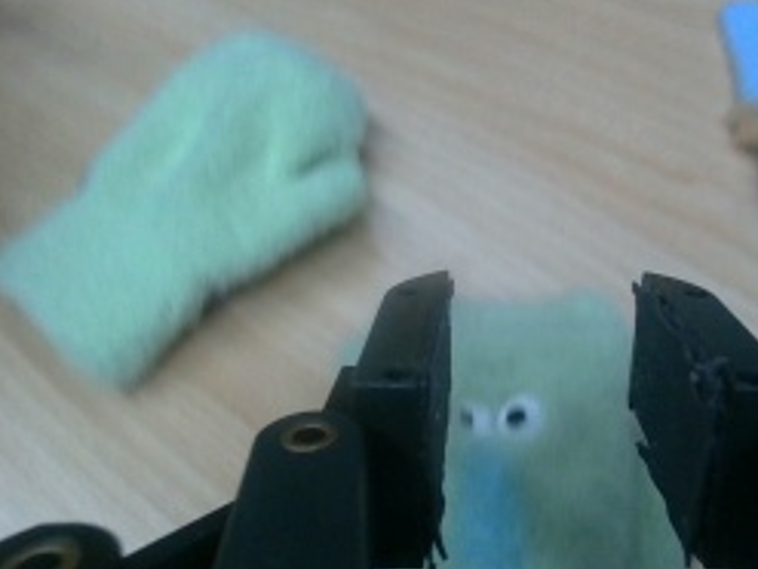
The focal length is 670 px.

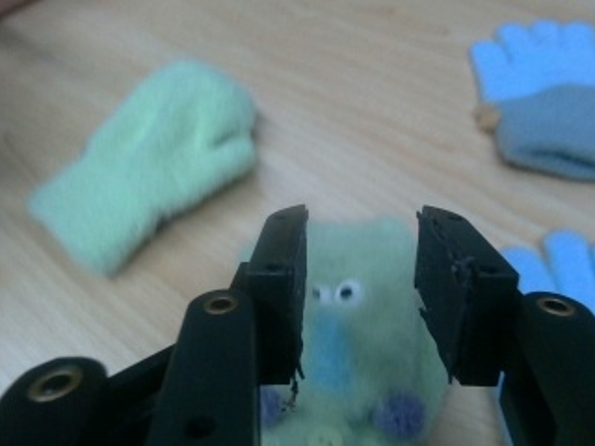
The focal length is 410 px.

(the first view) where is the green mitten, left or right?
left
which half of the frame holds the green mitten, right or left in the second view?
left
